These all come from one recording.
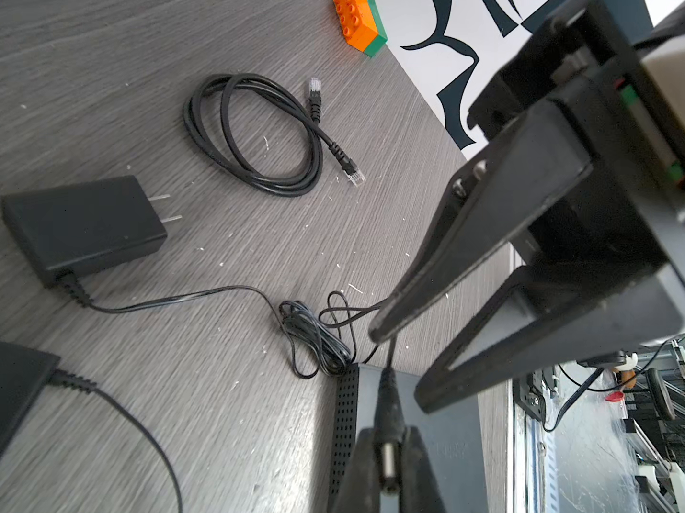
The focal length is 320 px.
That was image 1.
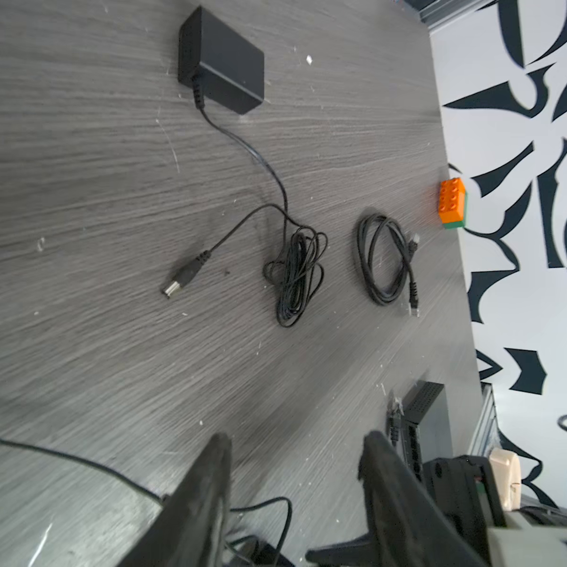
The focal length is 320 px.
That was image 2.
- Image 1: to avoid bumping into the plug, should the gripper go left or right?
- Right
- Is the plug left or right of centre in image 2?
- Left
